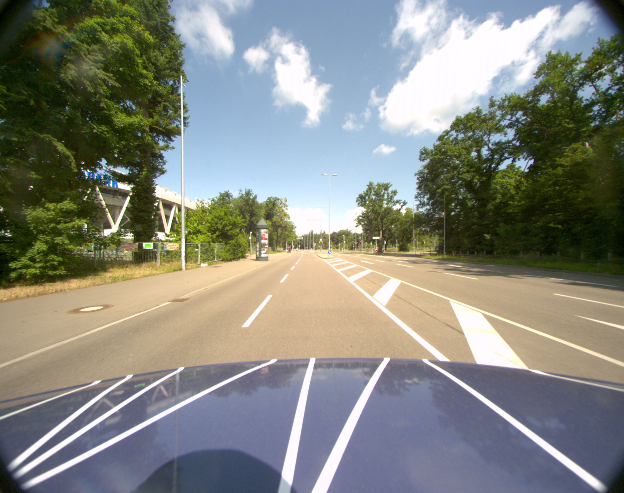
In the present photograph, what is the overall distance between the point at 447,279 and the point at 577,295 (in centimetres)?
415

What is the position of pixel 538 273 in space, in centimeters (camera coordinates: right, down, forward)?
(1369, 146, 1330)

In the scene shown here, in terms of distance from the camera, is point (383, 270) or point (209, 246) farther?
point (209, 246)

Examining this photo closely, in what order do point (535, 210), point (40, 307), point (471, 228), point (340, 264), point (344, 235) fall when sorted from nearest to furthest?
point (40, 307) → point (340, 264) → point (535, 210) → point (471, 228) → point (344, 235)

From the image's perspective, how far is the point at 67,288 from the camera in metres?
8.81

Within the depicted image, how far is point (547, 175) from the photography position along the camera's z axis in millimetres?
23558

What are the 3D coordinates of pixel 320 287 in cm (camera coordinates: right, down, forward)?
(31, 166, 952)

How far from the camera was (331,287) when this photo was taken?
9.40 metres

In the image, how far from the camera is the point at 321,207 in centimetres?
5760

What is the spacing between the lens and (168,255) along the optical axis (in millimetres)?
19714

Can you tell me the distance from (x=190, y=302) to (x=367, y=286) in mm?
6658

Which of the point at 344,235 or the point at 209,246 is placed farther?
the point at 344,235

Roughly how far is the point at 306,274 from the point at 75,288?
10400 millimetres

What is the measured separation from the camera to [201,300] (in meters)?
7.58

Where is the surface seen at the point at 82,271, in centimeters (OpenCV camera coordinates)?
(-1282, 123, 1217)

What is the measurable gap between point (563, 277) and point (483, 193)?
952 inches

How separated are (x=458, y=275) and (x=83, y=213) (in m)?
21.5

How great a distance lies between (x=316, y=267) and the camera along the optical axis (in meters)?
19.5

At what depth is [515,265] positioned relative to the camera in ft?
52.4

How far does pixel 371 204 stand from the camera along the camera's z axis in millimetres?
48041

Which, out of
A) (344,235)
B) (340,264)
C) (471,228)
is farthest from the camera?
(344,235)

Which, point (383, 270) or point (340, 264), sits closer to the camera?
point (383, 270)

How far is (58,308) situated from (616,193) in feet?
97.0
